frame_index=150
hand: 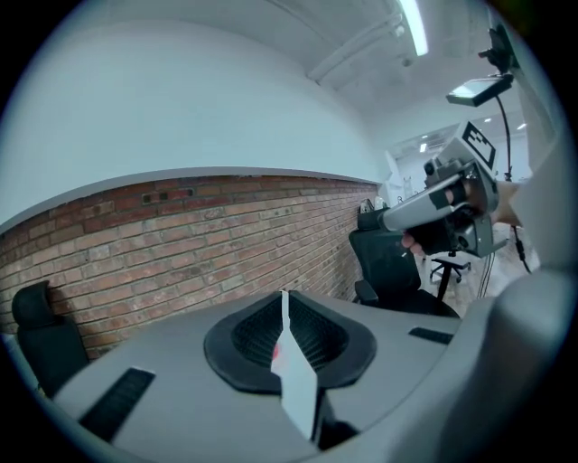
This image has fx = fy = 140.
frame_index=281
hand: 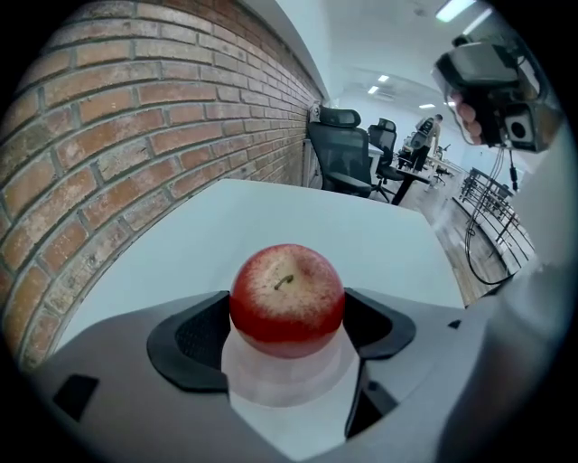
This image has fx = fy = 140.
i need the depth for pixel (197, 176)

324 millimeters.

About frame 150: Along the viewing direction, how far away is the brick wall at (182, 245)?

485 millimeters.

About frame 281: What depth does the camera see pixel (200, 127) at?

278 millimeters.

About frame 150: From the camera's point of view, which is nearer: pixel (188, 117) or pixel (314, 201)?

Pixel (188, 117).

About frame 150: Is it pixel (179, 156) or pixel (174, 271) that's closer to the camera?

Pixel (179, 156).

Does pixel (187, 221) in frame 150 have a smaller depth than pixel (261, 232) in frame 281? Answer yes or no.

No.

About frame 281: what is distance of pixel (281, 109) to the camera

653 millimeters.

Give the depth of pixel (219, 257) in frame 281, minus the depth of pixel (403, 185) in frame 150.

-4746 millimeters.

